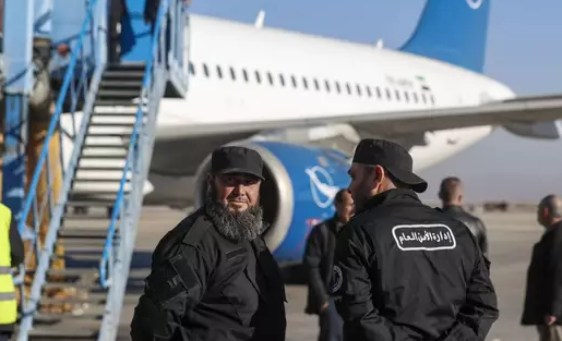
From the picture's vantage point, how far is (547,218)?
6.86 meters

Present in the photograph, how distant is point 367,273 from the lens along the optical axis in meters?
3.42

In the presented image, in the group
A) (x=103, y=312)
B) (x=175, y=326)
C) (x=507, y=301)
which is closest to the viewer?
(x=175, y=326)

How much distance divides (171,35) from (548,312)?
5883 mm

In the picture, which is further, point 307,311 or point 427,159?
point 427,159

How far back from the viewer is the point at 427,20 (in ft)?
91.1

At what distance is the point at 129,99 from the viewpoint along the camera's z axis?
34.0ft

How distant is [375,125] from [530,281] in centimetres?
763

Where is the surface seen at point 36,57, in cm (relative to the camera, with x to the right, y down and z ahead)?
(-225, -105, 1044)

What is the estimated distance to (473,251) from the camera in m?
3.63

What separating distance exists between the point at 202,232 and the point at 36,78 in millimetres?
7306

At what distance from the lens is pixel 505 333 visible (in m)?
10.2

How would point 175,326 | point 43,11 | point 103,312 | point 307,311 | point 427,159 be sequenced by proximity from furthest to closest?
1. point 427,159
2. point 43,11
3. point 103,312
4. point 307,311
5. point 175,326

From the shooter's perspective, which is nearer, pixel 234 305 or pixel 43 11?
pixel 234 305

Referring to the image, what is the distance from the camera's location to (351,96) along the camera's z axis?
19224mm

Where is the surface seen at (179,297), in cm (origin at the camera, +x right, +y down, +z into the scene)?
(-29, 37, 328)

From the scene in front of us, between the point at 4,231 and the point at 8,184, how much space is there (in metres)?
4.94

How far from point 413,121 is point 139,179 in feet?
18.8

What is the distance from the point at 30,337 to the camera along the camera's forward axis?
25.7ft

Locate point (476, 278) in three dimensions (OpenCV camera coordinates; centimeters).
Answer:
(63, 35, 364)

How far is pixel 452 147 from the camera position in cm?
2380

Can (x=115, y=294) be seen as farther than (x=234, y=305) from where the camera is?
Yes

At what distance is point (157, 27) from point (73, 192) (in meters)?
2.02
